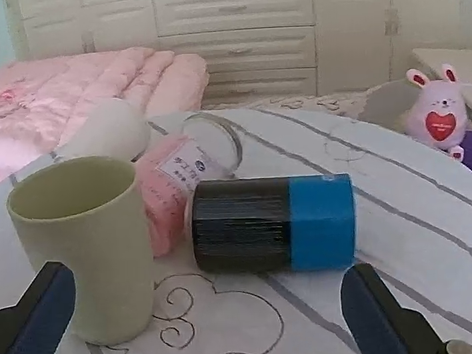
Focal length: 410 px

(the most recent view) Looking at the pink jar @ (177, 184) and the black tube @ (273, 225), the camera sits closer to the black tube.
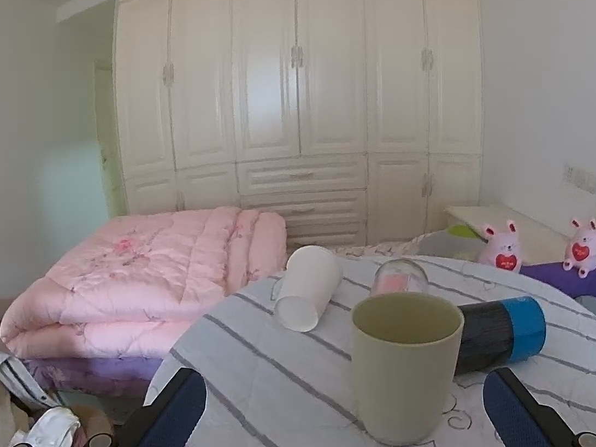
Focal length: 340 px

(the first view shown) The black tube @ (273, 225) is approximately 64 mm in width.
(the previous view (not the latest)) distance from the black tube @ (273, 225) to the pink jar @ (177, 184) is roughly 83 mm
